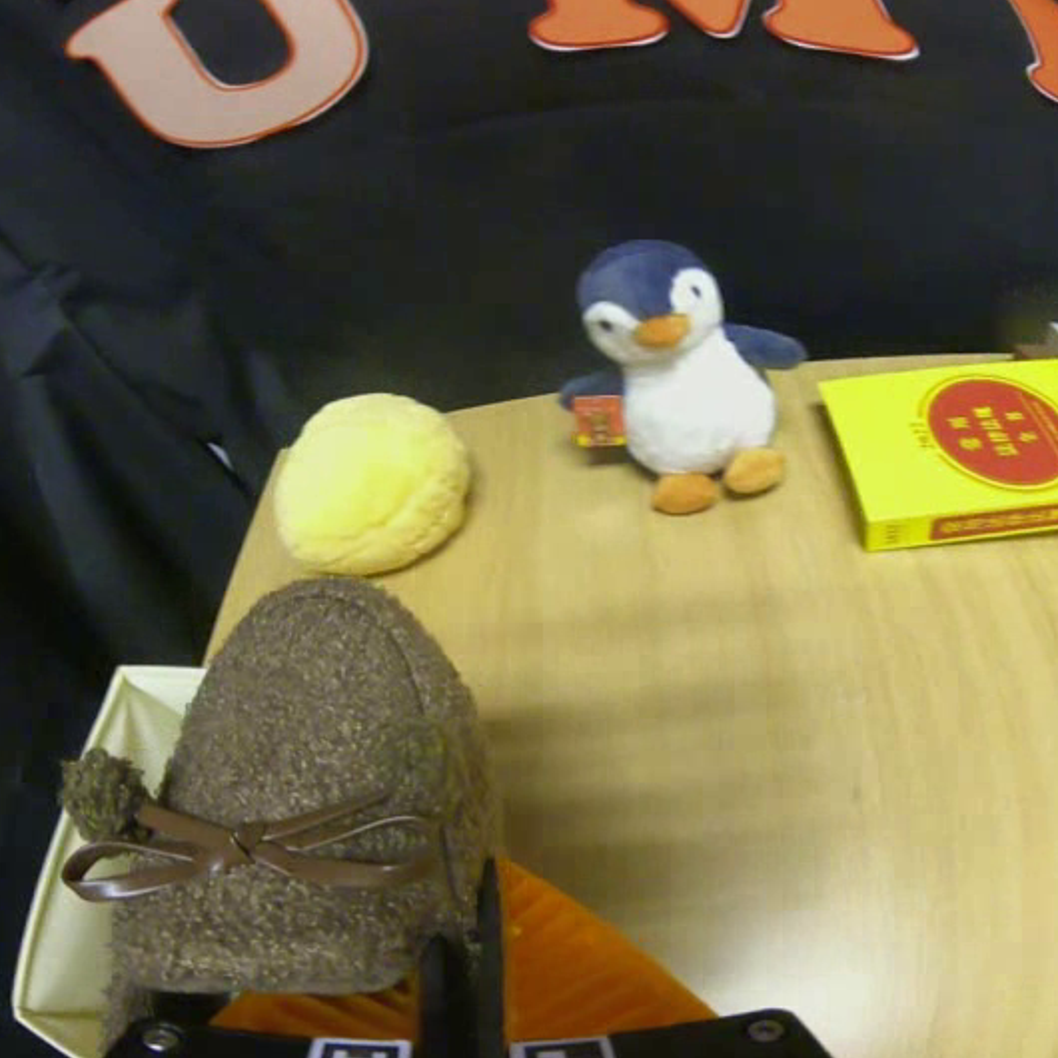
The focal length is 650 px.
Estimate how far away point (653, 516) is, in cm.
49.9
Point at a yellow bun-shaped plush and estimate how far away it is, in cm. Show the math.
Position in the image: (372, 484)
Opposite edges: (273, 520), (468, 449)
Span in the image = sqrt((468 - 273)**2 + (520 - 449)**2) = 208 px
Real span ~ 16.5 cm
Distance = focal length * real span / span in the image = 650 * 16.5 / 208 = 51.6 cm
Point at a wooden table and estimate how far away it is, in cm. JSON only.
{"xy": [887, 755], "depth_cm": 33.2}
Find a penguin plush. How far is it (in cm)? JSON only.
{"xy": [681, 376], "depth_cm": 41.9}
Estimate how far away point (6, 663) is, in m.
0.669
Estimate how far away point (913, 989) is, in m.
0.240
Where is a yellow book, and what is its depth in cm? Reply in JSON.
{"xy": [987, 448], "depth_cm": 36.7}
